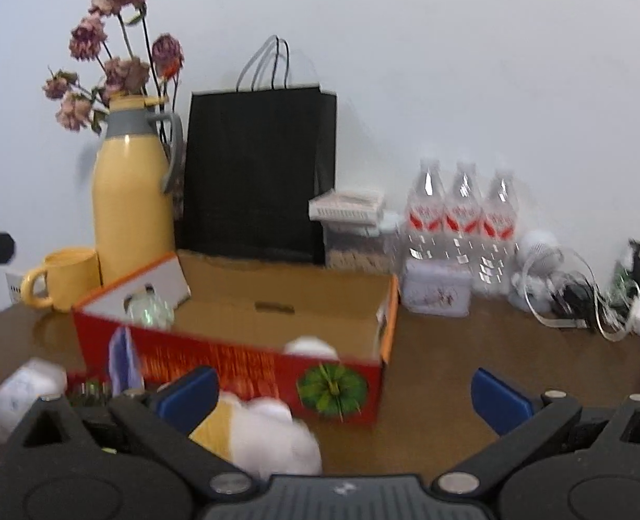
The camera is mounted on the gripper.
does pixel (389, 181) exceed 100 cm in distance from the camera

No.

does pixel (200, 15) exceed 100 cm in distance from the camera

No.

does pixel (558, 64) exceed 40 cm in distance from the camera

Yes.

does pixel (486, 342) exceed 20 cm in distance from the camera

Yes.

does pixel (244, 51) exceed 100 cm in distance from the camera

No.

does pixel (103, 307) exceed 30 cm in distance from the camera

Yes.

